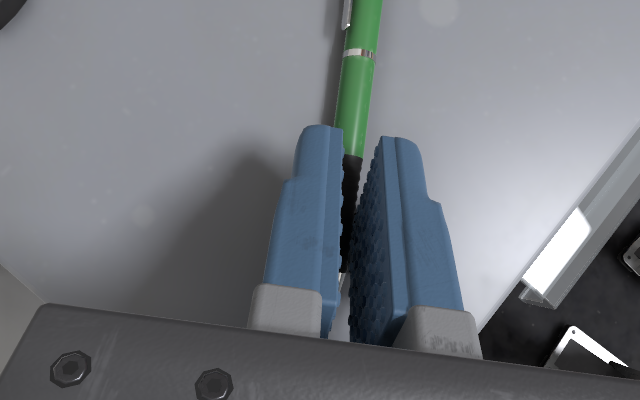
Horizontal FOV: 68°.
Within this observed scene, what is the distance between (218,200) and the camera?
142 mm

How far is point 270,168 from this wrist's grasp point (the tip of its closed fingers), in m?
0.027

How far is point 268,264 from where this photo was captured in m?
0.084

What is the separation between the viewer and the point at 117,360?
0.060 m

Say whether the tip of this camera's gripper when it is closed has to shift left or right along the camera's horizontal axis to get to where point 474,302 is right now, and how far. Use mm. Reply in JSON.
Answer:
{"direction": "right", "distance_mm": 40}

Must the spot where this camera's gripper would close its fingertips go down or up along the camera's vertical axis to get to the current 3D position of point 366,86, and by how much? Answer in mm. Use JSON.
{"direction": "up", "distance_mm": 30}

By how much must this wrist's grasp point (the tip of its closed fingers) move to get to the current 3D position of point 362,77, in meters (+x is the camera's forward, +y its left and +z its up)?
(0.008, -0.005, 0.032)

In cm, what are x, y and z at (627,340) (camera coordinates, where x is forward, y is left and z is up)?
(106.3, -69.2, -31.6)

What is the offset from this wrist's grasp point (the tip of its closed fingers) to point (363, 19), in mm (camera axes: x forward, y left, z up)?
(10, -5, 50)

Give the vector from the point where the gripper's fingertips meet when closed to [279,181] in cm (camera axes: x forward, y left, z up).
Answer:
(1.3, 2.0, 0.2)

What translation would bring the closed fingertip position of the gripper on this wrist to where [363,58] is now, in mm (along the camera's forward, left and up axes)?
(9, -5, 38)

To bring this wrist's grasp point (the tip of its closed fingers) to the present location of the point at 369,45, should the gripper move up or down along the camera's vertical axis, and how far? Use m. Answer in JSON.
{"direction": "up", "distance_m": 0.042}

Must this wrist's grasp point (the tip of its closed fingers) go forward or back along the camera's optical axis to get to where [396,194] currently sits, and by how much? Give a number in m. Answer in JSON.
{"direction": "back", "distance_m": 0.028}

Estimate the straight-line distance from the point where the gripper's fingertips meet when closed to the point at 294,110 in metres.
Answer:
0.032

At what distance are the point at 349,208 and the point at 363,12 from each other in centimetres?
5.9

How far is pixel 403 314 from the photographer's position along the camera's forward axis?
0.267 feet

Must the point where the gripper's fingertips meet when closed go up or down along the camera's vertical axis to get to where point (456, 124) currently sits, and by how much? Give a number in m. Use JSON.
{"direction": "up", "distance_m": 0.020}

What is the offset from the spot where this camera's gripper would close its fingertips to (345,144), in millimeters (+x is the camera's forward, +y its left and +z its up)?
(6, 0, 12)
